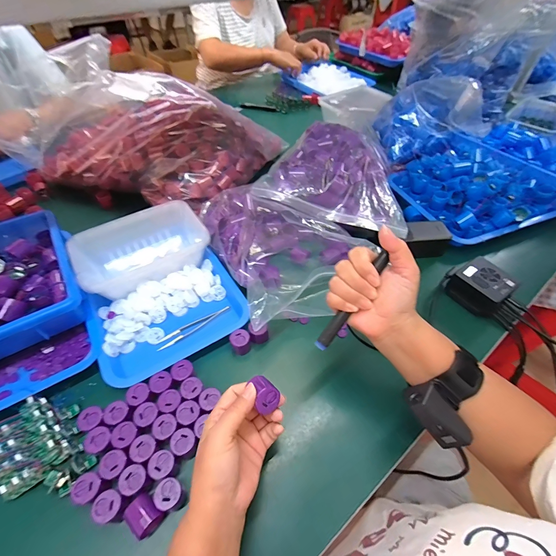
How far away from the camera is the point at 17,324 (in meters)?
0.386

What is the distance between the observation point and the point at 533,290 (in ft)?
1.835

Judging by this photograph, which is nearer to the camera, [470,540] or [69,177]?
[470,540]

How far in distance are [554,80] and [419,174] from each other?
1.111 meters

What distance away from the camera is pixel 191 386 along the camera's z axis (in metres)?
0.389

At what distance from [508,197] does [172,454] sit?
76.2 centimetres

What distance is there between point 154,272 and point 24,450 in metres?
0.279

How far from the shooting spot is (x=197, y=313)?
0.496 m

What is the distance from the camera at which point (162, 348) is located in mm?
449

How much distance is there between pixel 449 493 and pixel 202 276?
21.01 inches

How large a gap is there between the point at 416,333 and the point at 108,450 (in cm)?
37.2

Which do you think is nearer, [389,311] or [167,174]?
[389,311]

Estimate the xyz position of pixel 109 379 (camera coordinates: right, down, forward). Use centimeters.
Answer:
(-22.5, 13.5, 39.2)

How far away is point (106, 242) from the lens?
1.746ft

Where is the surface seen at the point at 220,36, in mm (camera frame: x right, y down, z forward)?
(-227, -949, 1157)

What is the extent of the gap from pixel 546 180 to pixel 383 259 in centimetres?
63.3

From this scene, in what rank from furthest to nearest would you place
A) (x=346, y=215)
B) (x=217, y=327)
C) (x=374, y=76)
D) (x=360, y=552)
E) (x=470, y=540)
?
(x=374, y=76) > (x=346, y=215) > (x=217, y=327) > (x=360, y=552) > (x=470, y=540)

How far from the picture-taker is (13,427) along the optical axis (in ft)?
1.215

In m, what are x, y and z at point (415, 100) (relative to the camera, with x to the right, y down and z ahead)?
(0.336, -0.436, 0.721)

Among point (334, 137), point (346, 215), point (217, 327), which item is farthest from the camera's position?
point (334, 137)

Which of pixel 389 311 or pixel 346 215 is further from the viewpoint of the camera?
pixel 346 215

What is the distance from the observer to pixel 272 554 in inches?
11.28

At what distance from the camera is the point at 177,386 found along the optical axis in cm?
38.8
